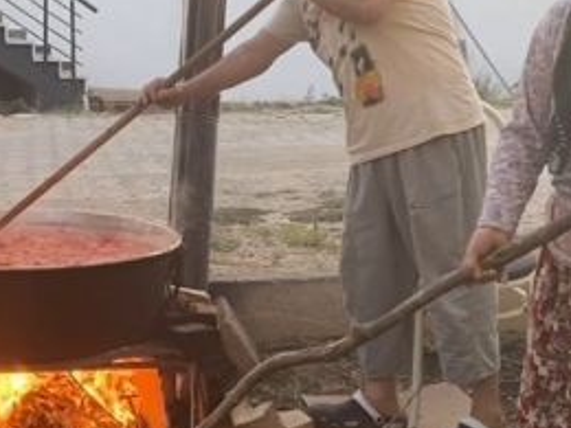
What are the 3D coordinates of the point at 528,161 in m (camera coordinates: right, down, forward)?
(0.57, -0.13, 3.22)

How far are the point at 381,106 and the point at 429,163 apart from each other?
0.24 meters

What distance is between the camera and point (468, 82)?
4260 mm

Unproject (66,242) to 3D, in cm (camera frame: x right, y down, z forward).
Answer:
(-70, 9, 422)

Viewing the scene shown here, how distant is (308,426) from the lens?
4172mm

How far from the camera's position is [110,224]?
442 centimetres

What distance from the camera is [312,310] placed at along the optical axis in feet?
16.8

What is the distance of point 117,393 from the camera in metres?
4.44

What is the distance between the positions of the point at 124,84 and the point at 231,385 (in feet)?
42.7

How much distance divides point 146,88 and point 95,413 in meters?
1.10

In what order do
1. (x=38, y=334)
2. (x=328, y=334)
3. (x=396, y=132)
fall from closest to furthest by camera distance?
(x=38, y=334) < (x=396, y=132) < (x=328, y=334)

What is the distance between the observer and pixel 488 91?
689 inches

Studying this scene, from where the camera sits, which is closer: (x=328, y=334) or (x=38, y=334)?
(x=38, y=334)

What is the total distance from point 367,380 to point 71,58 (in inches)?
472

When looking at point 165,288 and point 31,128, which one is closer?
point 165,288

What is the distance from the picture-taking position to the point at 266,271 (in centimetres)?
612

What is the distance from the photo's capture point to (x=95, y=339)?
3731 millimetres

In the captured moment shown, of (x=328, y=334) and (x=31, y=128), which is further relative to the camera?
(x=31, y=128)

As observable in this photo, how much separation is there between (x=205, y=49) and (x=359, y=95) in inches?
21.4

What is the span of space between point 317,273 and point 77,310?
201cm

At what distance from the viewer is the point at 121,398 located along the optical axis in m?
4.45

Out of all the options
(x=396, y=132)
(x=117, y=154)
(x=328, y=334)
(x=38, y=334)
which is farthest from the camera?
(x=117, y=154)

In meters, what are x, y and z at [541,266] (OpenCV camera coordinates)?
(0.61, 0.13, 3.28)
